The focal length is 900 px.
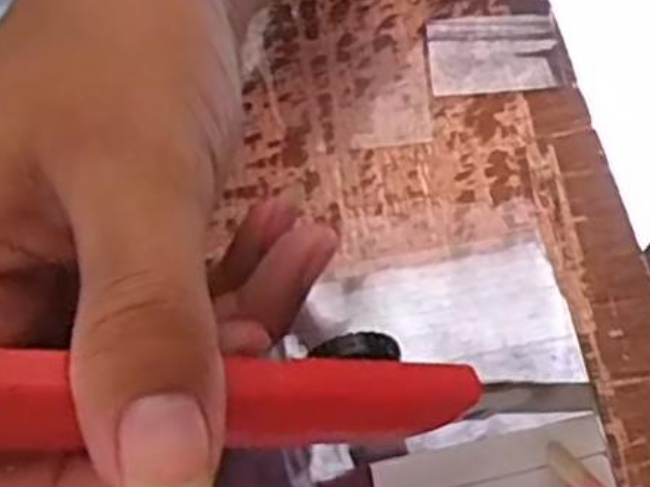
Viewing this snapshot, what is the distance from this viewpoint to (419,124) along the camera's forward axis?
0.953 feet

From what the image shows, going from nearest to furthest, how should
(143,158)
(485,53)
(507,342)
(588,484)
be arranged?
(143,158) → (588,484) → (507,342) → (485,53)

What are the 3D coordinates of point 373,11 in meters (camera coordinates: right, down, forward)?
(0.018, -0.083, 0.316)

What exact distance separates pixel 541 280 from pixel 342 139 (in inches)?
3.16

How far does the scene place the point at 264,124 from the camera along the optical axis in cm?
29.8

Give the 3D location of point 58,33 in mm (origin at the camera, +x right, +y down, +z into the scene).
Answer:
(-55, -45, 199)

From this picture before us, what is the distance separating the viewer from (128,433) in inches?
6.33

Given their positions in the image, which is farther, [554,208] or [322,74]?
[322,74]

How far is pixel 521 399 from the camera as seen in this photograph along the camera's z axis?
24.0cm

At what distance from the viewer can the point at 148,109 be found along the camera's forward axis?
0.191m

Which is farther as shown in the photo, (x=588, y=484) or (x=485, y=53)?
(x=485, y=53)

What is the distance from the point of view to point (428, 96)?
11.65 inches

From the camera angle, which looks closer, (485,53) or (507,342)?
(507,342)

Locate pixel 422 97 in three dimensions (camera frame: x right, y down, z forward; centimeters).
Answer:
(3.3, -4.9, 29.5)

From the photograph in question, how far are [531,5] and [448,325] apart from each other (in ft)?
0.417

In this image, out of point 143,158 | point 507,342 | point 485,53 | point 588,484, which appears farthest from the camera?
point 485,53

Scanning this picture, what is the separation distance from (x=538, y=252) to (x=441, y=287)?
31 mm

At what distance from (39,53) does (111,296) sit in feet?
0.198

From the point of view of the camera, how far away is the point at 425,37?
307 mm

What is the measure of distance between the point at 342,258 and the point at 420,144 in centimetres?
4.6

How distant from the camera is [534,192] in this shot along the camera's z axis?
274 mm

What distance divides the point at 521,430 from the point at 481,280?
45 millimetres

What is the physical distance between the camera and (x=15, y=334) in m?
0.198
